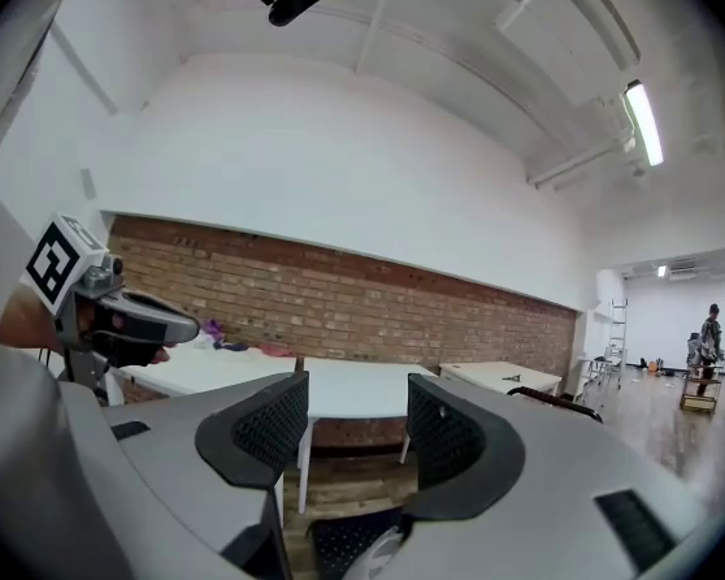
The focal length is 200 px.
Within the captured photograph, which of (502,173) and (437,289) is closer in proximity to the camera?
(437,289)

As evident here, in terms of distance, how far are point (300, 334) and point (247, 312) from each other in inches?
13.73

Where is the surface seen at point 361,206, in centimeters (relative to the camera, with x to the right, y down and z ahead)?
(-0.2, -51.1, 114.1)

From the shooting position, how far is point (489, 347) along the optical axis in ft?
5.18

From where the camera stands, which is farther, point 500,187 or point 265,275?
point 500,187

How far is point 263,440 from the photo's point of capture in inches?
2.42

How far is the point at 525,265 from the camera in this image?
5.161 ft

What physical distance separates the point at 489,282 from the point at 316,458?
1.82m

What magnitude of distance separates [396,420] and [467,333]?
874 millimetres

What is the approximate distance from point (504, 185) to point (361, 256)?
165.5 cm

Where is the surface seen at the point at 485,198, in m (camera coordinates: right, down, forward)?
(1.069, -0.782, 1.456)

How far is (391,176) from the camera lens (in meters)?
1.21

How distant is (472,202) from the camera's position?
1406 mm

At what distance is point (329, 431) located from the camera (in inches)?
46.31

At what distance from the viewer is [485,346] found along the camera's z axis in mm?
1564

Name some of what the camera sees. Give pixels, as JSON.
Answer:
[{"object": "jug", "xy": [373, 572]}]

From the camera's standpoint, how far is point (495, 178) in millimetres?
1527
